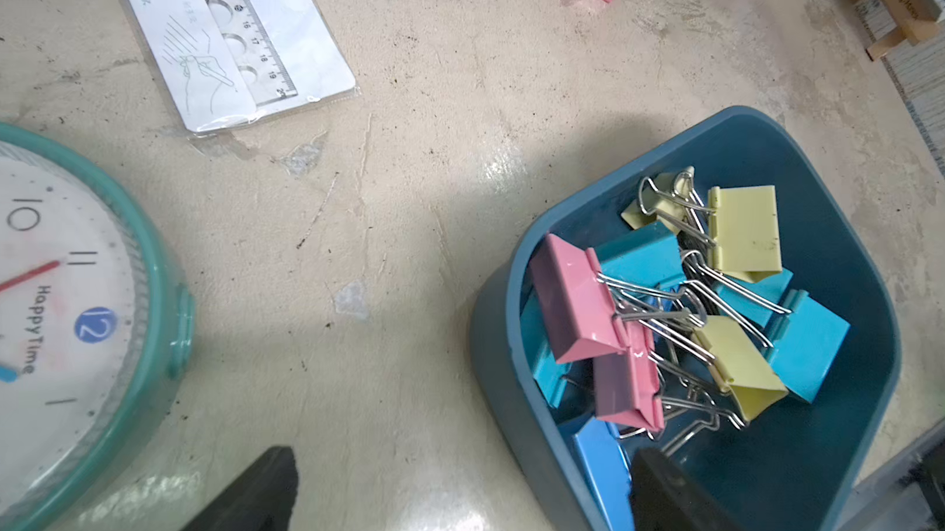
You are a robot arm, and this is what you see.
The sideways and vertical offset from the gripper's axis to the teal wall clock at column 16, row 329 is 0.124 m left and 0.022 m up.
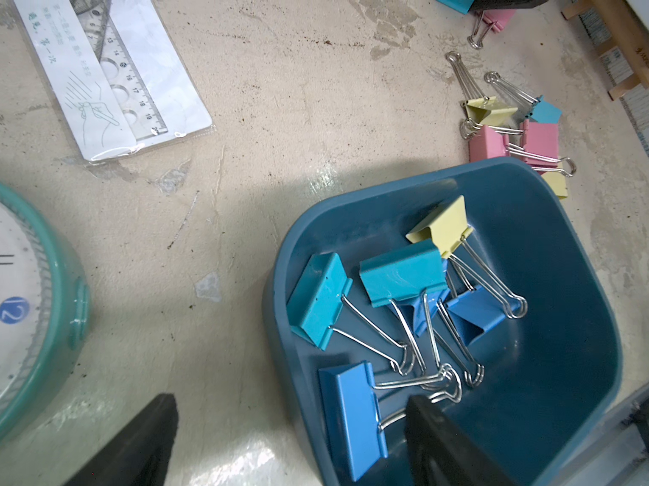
The sideways and vertical offset from the gripper's axis to the round teal-rimmed clock at column 68, row 287 is 0.101 m left and 0.018 m up.
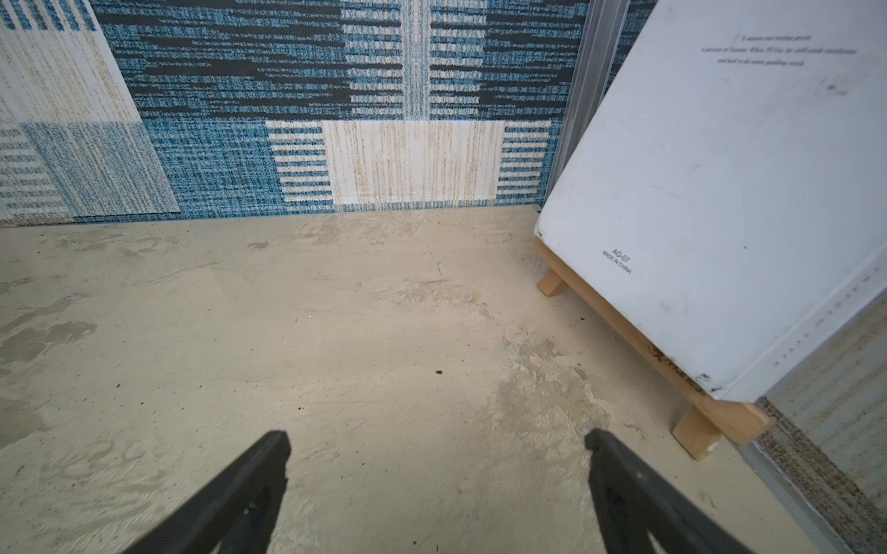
The sideways and vertical offset from the gripper's axis to the white book at column 719, row 192 is 0.159 m right and 0.048 m up.
